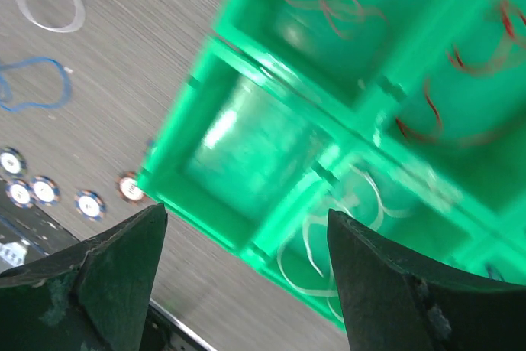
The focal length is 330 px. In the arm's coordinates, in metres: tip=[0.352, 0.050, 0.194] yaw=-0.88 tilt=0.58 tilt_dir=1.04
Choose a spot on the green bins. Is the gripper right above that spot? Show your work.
Green bins: at (285, 92)
Going straight down, the gripper lands at: (289, 134)
Gap right in the image ~ 0.004 m
Gap up in the image ~ 0.046 m
Image right, in the arm's axes = (cos(yaw), sin(yaw)) = (cos(-0.88), sin(-0.88)) = (0.637, -0.771)
Image up, in the arm's axes = (-sin(yaw), cos(yaw)) = (0.771, 0.637)
Move = gap right * image right + gap up * image up = 0.004 * (0.637, -0.771) + 0.046 * (0.771, 0.637) = (0.038, 0.026) m
Target = tip + move = (0.352, 0.050) + (0.038, 0.026) = (0.390, 0.076) m
Distance to move = sqrt(0.038**2 + 0.026**2) = 0.046 m
Lined up (within 0.02 m)? 0.046 >= 0.02, so no
